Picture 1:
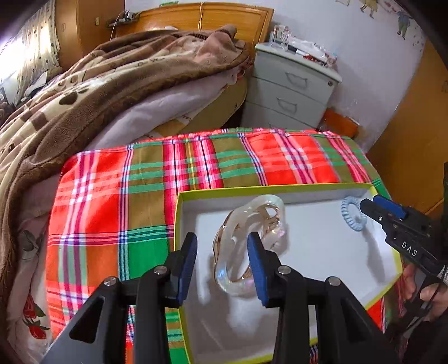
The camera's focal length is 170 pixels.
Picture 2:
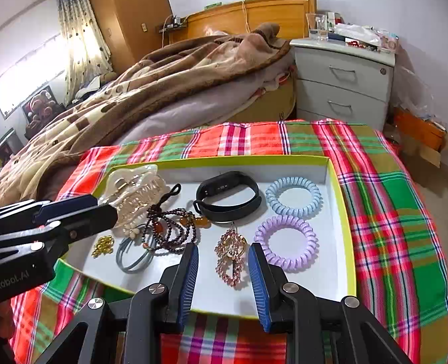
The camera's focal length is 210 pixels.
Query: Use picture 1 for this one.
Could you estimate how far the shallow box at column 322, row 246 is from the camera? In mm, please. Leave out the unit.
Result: 165
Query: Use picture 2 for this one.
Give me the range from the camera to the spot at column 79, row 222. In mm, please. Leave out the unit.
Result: 104
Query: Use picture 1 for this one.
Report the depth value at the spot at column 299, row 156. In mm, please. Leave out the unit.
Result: 231
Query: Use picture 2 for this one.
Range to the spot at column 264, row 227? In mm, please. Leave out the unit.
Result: 179
